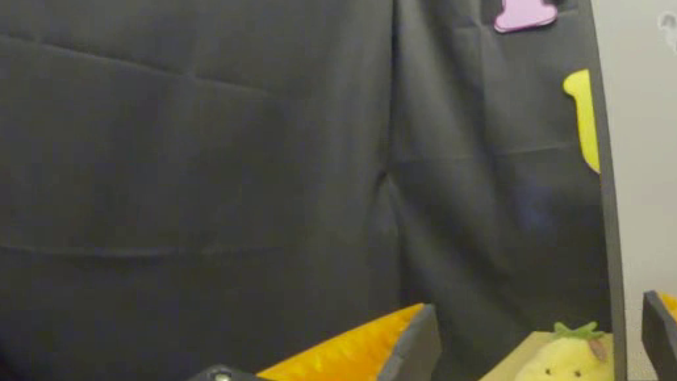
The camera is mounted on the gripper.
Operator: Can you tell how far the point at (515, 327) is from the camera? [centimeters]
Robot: 116.3 centimeters.
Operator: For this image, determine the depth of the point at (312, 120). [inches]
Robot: 41.7 inches.
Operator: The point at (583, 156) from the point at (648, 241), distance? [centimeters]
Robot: 62.7 centimeters.
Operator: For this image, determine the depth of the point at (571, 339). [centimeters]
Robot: 61.1 centimeters.
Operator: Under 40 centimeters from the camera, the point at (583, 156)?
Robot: No.
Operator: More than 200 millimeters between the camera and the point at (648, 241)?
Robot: Yes.
